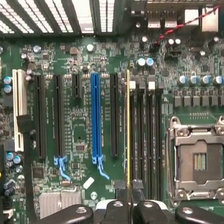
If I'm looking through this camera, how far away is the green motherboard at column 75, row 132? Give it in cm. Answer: 25.1cm
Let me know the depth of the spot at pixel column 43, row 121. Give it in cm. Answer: 24.5cm
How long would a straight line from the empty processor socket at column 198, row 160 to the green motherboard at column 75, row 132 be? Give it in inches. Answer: 5.6in
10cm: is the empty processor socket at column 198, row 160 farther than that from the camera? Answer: yes
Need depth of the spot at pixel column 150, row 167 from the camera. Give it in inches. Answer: 9.8in
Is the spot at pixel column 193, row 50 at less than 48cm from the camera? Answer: yes
